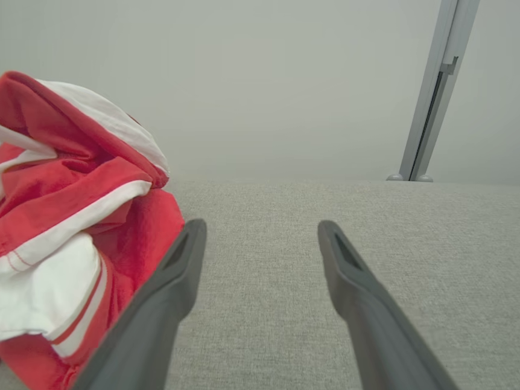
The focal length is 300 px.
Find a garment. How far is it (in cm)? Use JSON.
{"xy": [55, 229], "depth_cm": 17.2}
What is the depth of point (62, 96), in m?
0.185
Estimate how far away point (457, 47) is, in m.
0.561
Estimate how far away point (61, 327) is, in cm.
15.0
